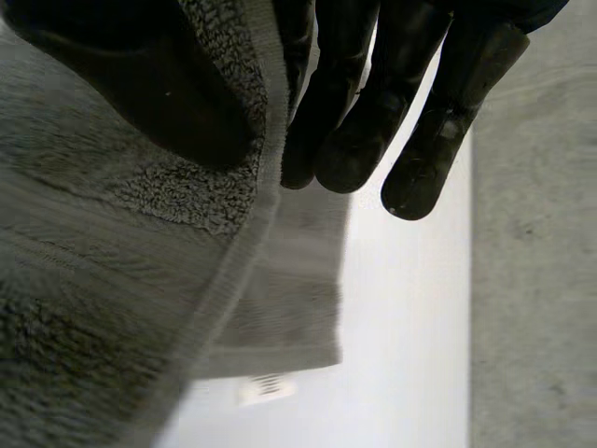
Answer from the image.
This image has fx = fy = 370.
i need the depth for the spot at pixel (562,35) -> 50 centimeters
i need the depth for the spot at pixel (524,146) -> 52 centimeters
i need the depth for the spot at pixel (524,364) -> 49 centimeters
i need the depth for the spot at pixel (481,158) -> 56 centimeters
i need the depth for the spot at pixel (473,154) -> 57 centimeters
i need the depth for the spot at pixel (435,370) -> 48 centimeters
